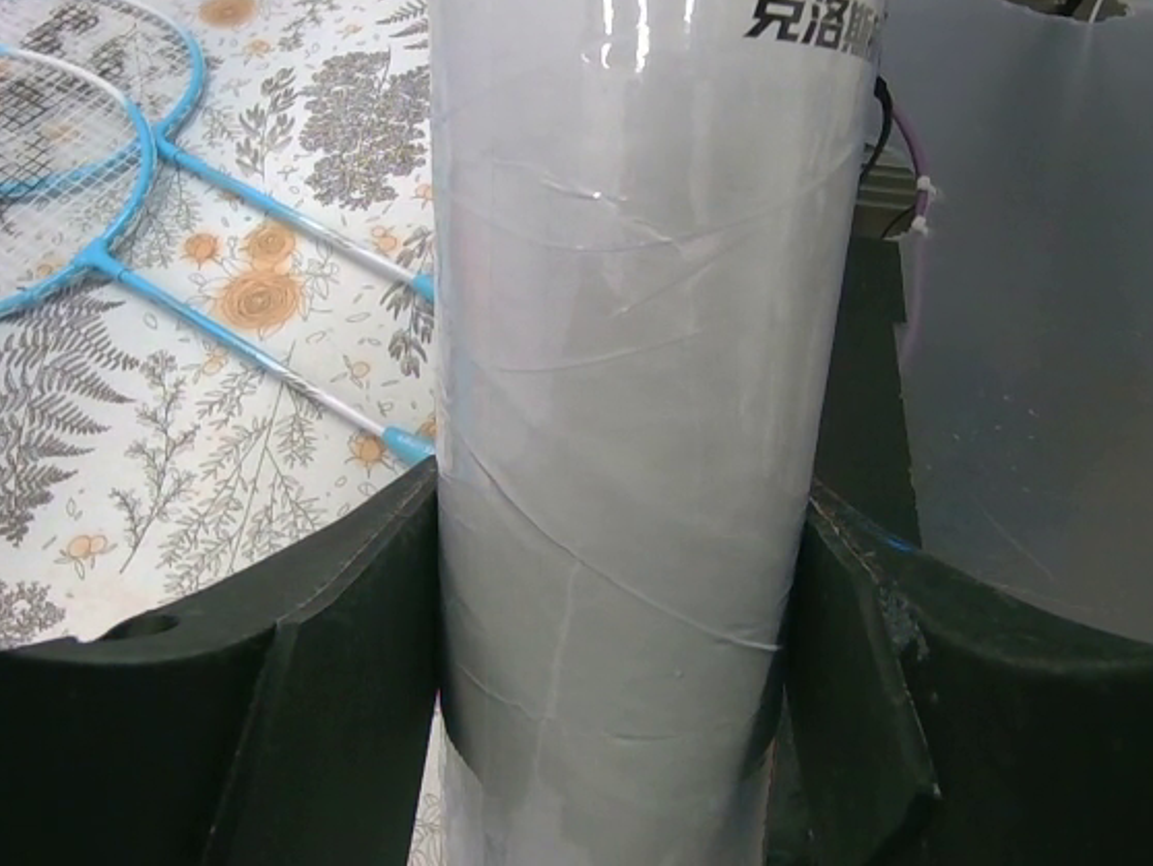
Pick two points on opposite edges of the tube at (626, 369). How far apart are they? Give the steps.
Actual span: about 5.0 cm
Edge pixels: (439, 369), (827, 369)
Apparent span = 827 - 439 = 388 px
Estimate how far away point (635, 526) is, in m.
0.095
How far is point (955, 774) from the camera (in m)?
0.062
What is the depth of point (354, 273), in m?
0.463
